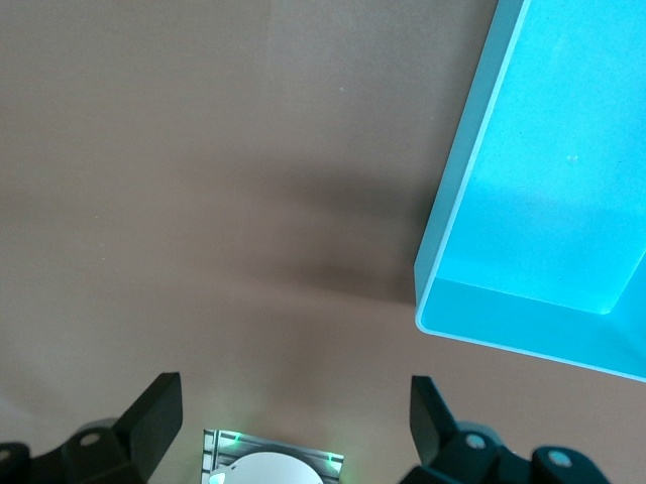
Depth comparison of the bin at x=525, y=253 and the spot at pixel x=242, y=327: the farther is the spot at pixel x=242, y=327.
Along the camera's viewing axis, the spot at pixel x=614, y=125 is 13.9 in out.
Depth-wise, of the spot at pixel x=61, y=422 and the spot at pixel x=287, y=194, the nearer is the spot at pixel x=287, y=194.
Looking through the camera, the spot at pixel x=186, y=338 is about 18.9 in away.
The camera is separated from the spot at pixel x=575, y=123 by 14.0 in.
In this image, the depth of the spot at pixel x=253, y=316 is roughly 18.0 in.
